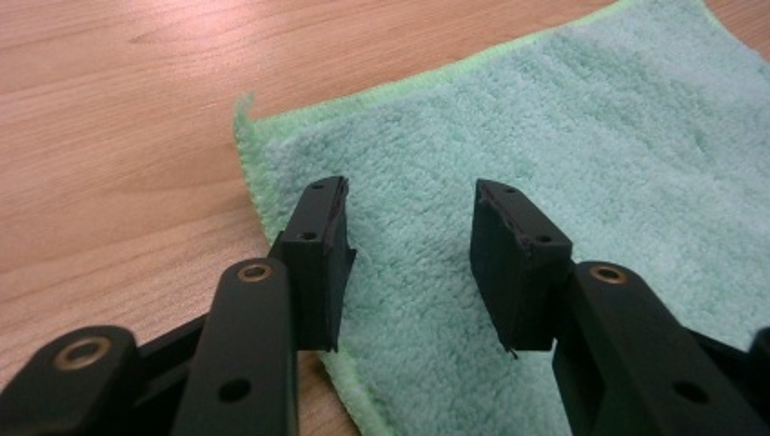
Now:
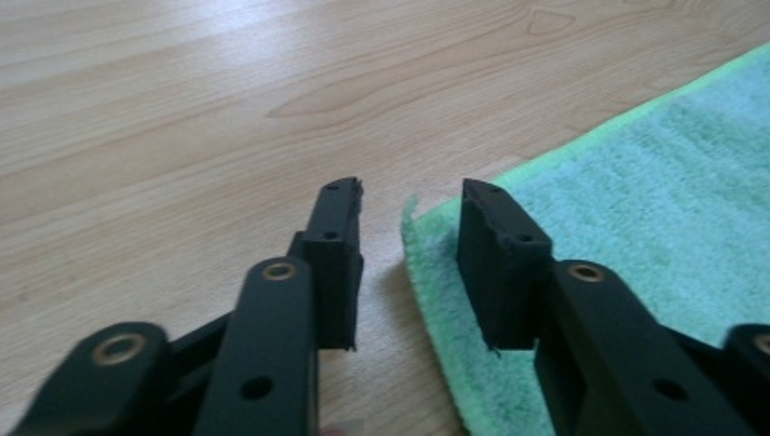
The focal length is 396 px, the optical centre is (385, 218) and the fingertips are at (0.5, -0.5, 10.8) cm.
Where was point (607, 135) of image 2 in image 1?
[487, 60]
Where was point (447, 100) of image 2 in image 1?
[328, 31]
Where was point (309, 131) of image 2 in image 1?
[175, 57]
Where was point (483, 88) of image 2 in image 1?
[368, 20]
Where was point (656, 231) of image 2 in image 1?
[523, 146]
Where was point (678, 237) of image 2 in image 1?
[546, 151]
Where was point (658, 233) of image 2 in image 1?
[525, 148]
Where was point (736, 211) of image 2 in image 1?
[606, 130]
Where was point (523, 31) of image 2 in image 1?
out of view
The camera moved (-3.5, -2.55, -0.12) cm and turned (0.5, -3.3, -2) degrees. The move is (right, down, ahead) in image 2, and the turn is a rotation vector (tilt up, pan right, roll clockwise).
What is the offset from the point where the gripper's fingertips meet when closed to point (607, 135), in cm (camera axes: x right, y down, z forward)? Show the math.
In image 1: (487, 60)
Lens distortion: small
With the camera's turn undone = (487, 60) rotated by (-0.5, 3.3, 2) degrees = (517, 65)
Parallax in x = 517 − 607 = -90 px
Pixels from centre = 517 − 385 = 132 px
Depth = (focal length × move right − pixels from centre × move ahead) / parallax = (396 × (-3.5) − 132 × (-0.12)) / (-90) = (-1386 − (-15.84)) / (-90) = -1370.16 / (-90) = 15.2 cm
Right of the camera = (x − centre x) × depth / focal length = (607 − 385) × 15.2 / 396 = 8.5 cm
Down from the camera = (y − centre y) × depth / focal length = (135 − 218) × 15.2 / 396 = -3.2 cm
From the fingertips = (right, down, depth) − fingertips = (8.5, -3.2, 15.2) − (0.5, -0.5, 10.8) = (8.0, -2.7, 4.4) cm
Between the fingers? no
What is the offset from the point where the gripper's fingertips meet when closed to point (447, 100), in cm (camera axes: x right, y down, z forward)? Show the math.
In image 1: (328, 31)
Lens distortion: small
With the camera's turn undone = (328, 31) rotated by (-0.5, 3.3, 2) degrees = (358, 35)
Parallax in x = 358 − 447 = -89 px
Pixels from centre = 358 − 385 = -27 px
Depth = (focal length × move right − pixels from centre × move ahead) / parallax = (396 × (-3.5) − (-27) × (-0.12)) / (-89) = (-1386 − 3.24) / (-89) = -1389.24 / (-89) = 15.6 cm
Right of the camera = (x − centre x) × depth / focal length = (447 − 385) × 15.6 / 396 = 2.4 cm
Down from the camera = (y − centre y) × depth / focal length = (100 − 218) × 15.6 / 396 = -4.6 cm
From the fingertips = (right, down, depth) − fingertips = (2.4, -4.6, 15.6) − (0.5, -0.5, 10.8) = (1.9, -4.1, 4.8) cm
Between the fingers? no
